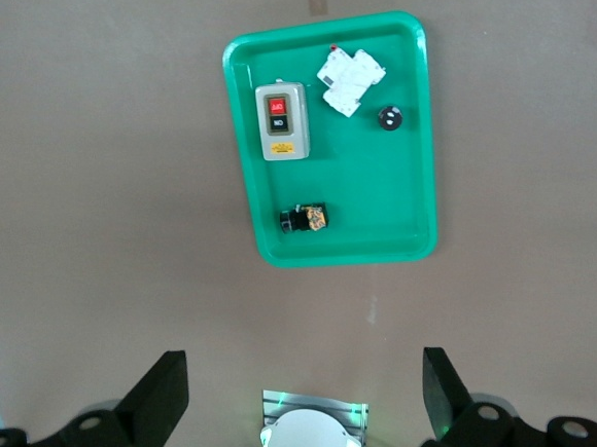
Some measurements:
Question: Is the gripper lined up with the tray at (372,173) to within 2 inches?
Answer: No.

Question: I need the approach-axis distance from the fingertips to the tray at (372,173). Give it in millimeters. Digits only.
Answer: 416

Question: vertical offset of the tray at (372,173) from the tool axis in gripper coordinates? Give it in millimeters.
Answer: up by 73

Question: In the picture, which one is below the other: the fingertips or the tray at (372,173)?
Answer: The fingertips.

